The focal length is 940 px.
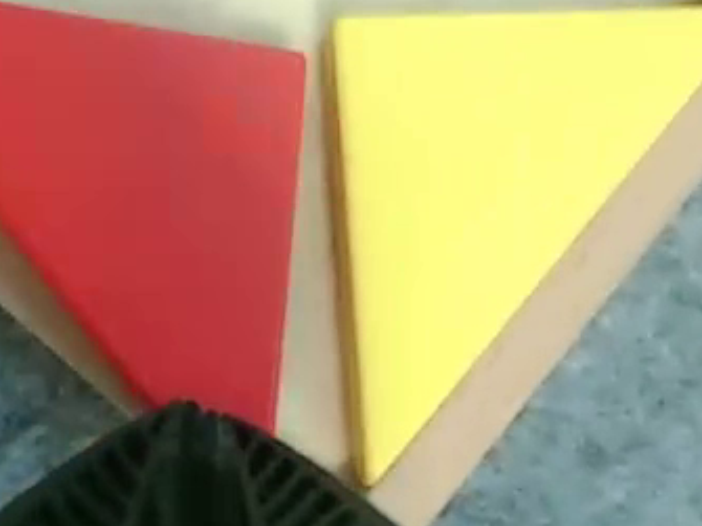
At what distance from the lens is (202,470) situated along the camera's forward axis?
119 mm

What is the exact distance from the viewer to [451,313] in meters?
0.139

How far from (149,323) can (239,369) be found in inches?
0.54

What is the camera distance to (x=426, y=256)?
138 mm

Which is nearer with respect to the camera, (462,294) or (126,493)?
(126,493)

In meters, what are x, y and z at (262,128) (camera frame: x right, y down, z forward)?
(-0.012, -0.019, 0.130)

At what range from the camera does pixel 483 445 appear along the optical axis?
14.0cm

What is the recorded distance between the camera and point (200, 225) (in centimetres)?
12.7

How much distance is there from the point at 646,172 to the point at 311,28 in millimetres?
56

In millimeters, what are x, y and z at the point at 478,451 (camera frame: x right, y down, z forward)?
(18, 27, 140)

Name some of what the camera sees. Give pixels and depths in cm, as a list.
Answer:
- red triangle (135, 170): 12.5 cm
- yellow triangle (489, 160): 14.2 cm

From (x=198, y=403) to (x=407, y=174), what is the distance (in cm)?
4.5

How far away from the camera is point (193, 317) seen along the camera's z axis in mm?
127

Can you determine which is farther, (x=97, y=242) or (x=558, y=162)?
(x=558, y=162)

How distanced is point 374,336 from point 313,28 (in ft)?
0.160

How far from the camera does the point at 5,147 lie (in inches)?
4.75

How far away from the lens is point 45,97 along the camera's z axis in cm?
12.2
